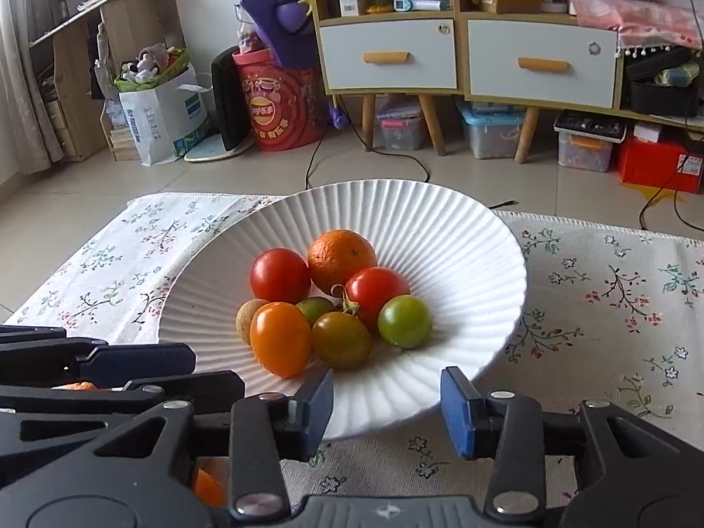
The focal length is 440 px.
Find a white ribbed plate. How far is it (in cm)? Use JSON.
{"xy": [456, 254], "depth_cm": 26.1}
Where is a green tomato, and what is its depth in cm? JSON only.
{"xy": [404, 323], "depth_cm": 21.0}
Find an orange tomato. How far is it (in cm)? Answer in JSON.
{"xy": [280, 336], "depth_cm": 20.3}
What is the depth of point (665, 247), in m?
0.286
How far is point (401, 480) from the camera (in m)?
0.186
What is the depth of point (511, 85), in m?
0.961
